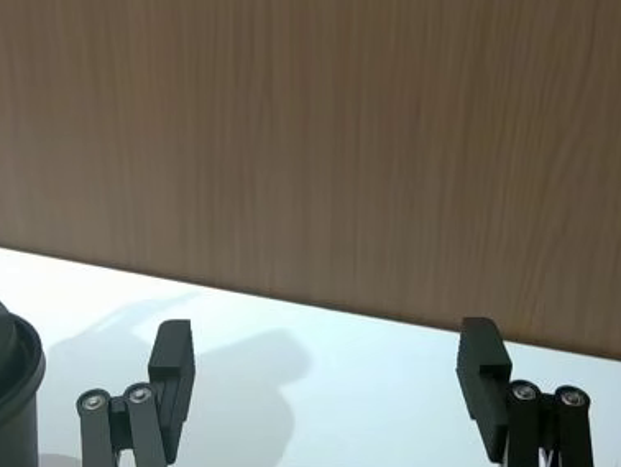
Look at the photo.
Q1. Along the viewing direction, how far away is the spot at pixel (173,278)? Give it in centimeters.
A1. 50.8 centimeters

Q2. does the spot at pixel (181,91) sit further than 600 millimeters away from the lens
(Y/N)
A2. N

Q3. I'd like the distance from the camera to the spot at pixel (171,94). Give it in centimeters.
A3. 44.1 centimeters

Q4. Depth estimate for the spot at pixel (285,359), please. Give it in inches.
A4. 16.4 inches

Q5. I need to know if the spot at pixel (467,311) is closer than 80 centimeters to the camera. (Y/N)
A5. Y

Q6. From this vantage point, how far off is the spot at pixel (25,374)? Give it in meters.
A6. 0.247 meters

